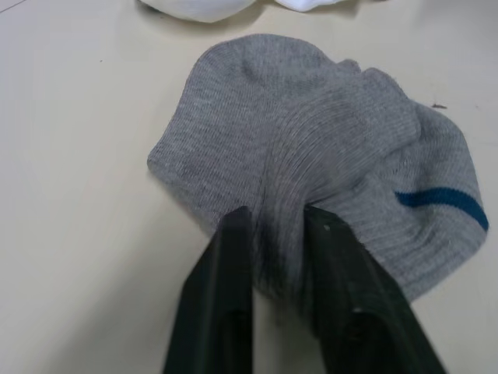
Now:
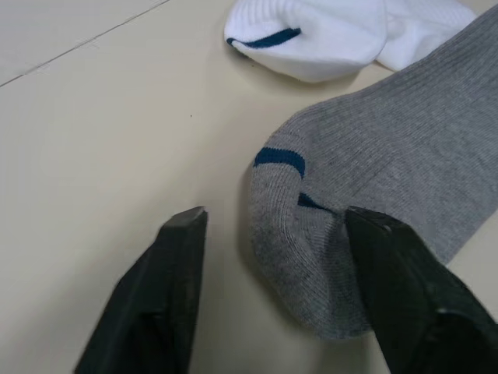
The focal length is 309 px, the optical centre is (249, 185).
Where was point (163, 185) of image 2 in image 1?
[66, 115]
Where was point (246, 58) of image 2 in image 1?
[155, 11]
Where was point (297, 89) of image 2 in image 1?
[198, 33]
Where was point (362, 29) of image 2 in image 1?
out of view
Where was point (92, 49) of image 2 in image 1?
[12, 18]
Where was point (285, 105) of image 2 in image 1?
[186, 47]
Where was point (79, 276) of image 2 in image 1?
out of view
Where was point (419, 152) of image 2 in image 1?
[288, 64]
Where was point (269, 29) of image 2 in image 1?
out of view
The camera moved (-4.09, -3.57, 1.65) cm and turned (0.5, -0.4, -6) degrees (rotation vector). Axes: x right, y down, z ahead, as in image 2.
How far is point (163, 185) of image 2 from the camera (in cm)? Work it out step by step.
Same point in image 1: (66, 115)
Lens distortion: small
Without the rotation = (66, 115) rotated by (-0.5, 0.4, 6) degrees = (77, 100)
Parallax in x = 77 - 163 = -86 px
Pixels from centre = 77 - 249 = -172 px
Depth = (focal length × move right - pixels from centre × move ahead) / parallax = (309 × (-4.09) - (-172) × 1.65) / (-86) = (-1263.81 - (-283.8)) / (-86) = -980.01 / (-86) = 11.4 cm
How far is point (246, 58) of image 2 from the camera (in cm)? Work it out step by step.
Same point in image 1: (155, 11)
Lens distortion: small
Without the rotation = (155, 11) rotated by (-0.5, 0.4, 6) degrees = (176, 6)
Parallax in x = 176 - 246 = -70 px
Pixels from centre = 176 - 249 = -73 px
Depth = (focal length × move right - pixels from centre × move ahead) / parallax = (309 × (-4.09) - (-73) × 1.65) / (-70) = (-1263.81 - (-120.45)) / (-70) = -1143.36 / (-70) = 16.3 cm
